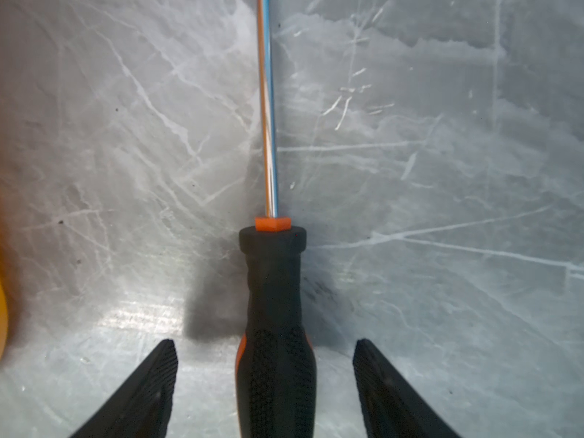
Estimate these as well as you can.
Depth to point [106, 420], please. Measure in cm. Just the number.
5.8
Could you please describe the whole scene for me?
A screwdriver with a black and orange handle lies on a grey surface with pale, marble-like veins, its metal shaft pointing toward the top of the picture. Two dark gripper fingers reach in from the bottom, one on either side of the handle. Part of something yellow-orange shows at the left edge.
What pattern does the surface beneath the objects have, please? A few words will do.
Pale, marble-like veins
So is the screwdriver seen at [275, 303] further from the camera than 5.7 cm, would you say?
Yes.
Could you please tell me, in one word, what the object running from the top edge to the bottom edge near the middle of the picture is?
Screwdriver
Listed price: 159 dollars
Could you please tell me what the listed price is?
The listed price is 159 dollars.
